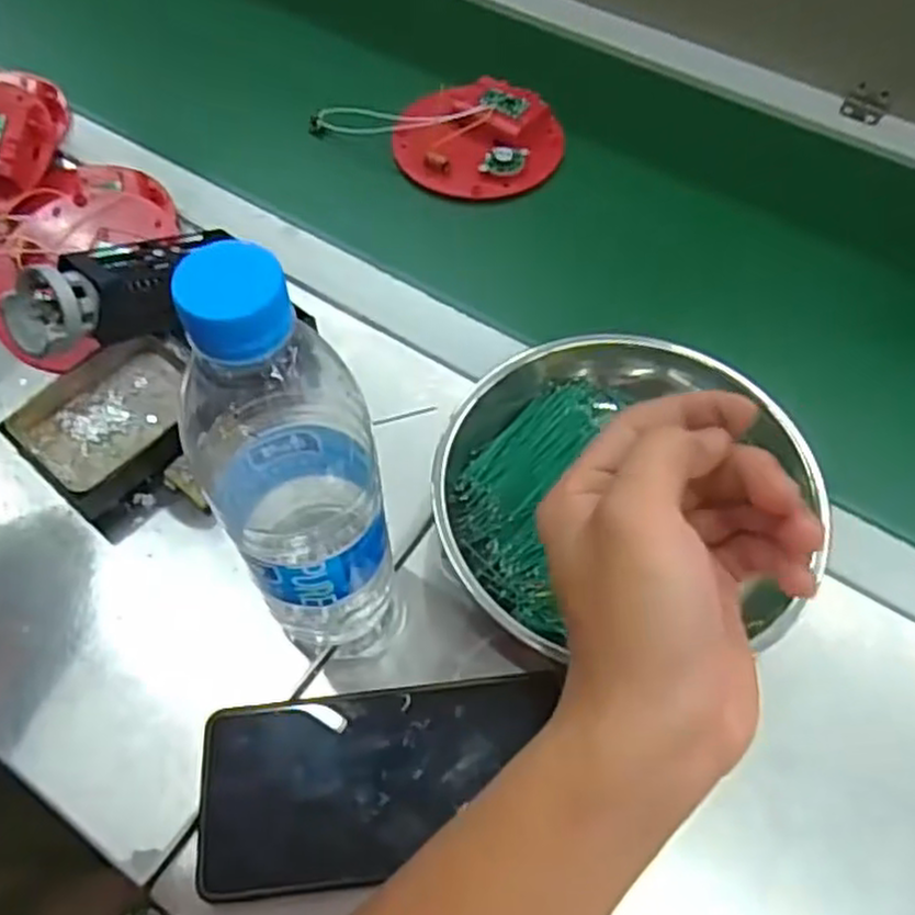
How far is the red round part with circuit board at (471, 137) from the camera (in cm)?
57.8
